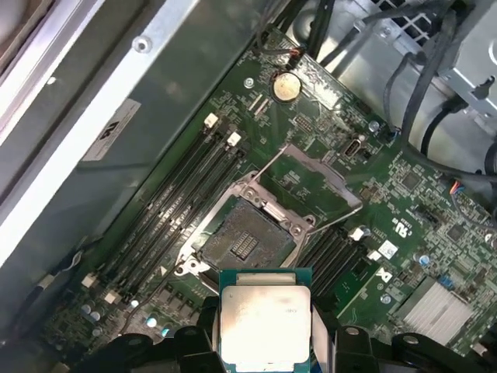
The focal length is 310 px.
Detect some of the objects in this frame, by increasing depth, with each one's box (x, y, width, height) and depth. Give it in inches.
black cable: [401, 10, 96, 173]; 6.4 in
black cable: [0, 237, 103, 107]; 7.6 in
black cable: [255, 0, 46, 56]; 8.5 in
black cable: [450, 193, 46, 37]; 9.1 in
black cable: [484, 142, 13, 62]; 9.1 in
black cable: [308, 0, 27, 59]; 9.2 in
black RAM slot: [108, 143, 116, 138]; 9.4 in
green motherboard: [40, 50, 457, 314]; 9.4 in
black RAM slot: [114, 148, 113, 134]; 9.4 in
black cable: [274, 0, 33, 33]; 9.5 in
black cable: [420, 96, 48, 60]; 9.6 in

